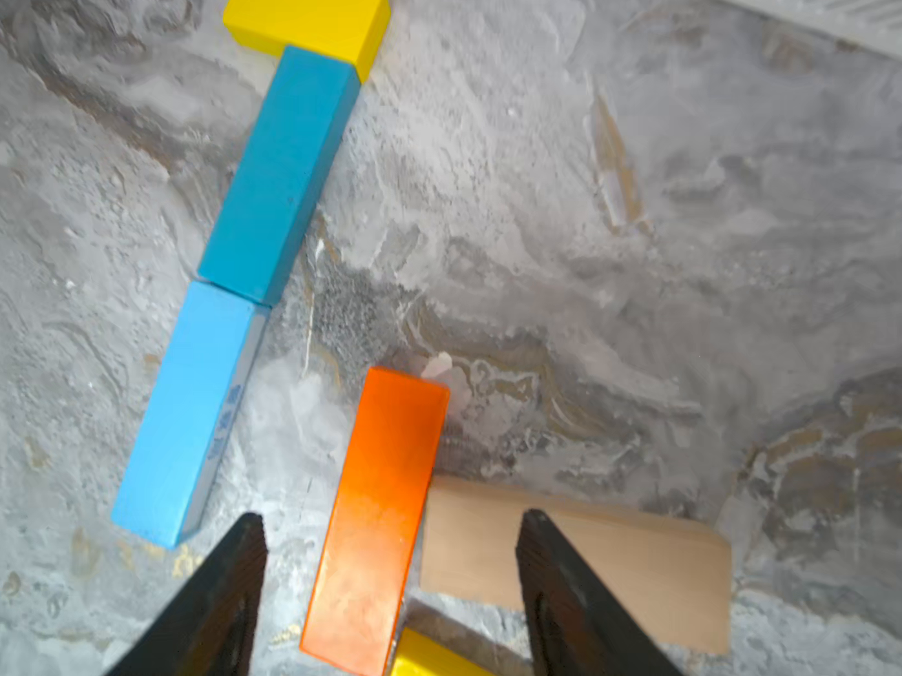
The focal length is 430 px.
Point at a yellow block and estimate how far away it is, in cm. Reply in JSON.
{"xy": [306, 7], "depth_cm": 17.2}
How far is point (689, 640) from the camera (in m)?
0.127
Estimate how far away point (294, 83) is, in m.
0.167
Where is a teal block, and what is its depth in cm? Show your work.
Pixel: (314, 88)
Edge pixels: (235, 292), (326, 57)
Size in pixels = √((326 - 235)² + (292 - 57)²) = 252 px
Physical size ≈ 9.0 cm
Depth = focal length · physical size / size in pixels = 430 · 9.0 / 252 = 15.4 cm
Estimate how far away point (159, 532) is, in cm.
15.5
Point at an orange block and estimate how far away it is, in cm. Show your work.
Pixel: (392, 450)
Edge pixels: (331, 514), (417, 534)
Size in pixels = √((417 - 331)² + (534 - 514)²) = 88 px
Physical size ≈ 2.8 cm
Depth = focal length · physical size / size in pixels = 430 · 2.8 / 88 = 13.7 cm
